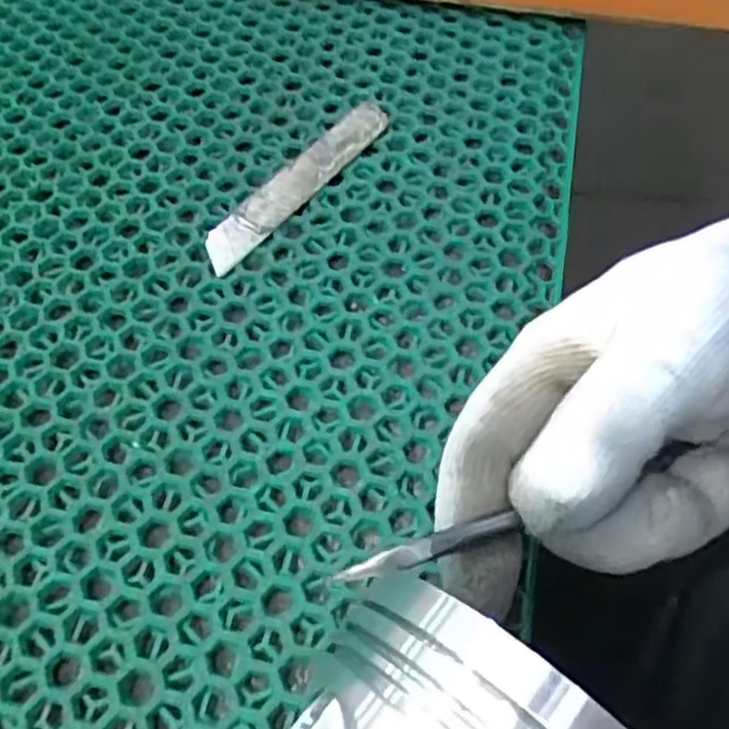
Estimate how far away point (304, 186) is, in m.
0.289
